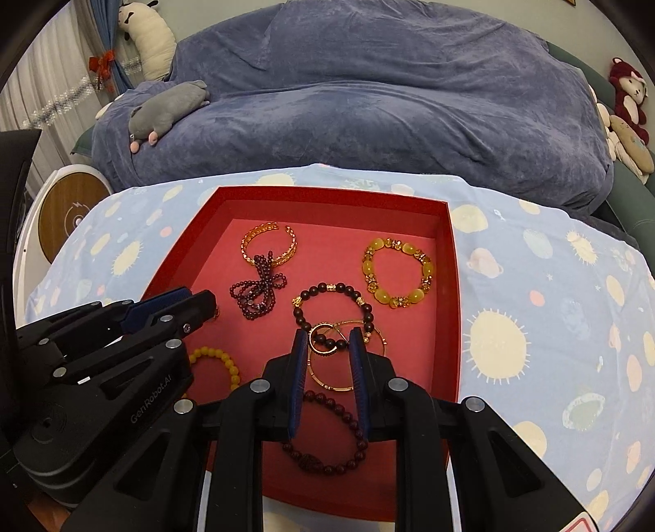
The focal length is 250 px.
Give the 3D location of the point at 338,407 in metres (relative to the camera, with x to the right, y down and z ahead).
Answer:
(0.007, 0.090, 0.155)

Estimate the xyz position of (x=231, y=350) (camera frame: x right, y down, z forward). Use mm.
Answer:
(-81, 62, 193)

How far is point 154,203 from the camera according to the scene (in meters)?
0.354

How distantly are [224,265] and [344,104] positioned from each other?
66.3 centimetres

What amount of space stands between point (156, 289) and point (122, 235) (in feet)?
0.803

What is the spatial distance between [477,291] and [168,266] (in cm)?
28.3

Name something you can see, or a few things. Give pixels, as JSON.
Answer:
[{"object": "bracelets", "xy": [334, 313]}]

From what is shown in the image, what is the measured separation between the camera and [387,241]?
9.39 inches

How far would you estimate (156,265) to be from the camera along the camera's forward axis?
261 millimetres

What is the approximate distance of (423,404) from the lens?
0.064m

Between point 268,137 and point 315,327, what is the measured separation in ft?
2.255

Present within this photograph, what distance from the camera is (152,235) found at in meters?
0.299

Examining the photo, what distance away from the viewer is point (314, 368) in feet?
0.588

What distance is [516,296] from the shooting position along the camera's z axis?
0.192 metres

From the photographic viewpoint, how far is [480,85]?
0.660m

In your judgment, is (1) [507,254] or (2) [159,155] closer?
(1) [507,254]

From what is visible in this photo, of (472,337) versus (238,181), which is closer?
(472,337)

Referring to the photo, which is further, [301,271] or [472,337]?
[301,271]
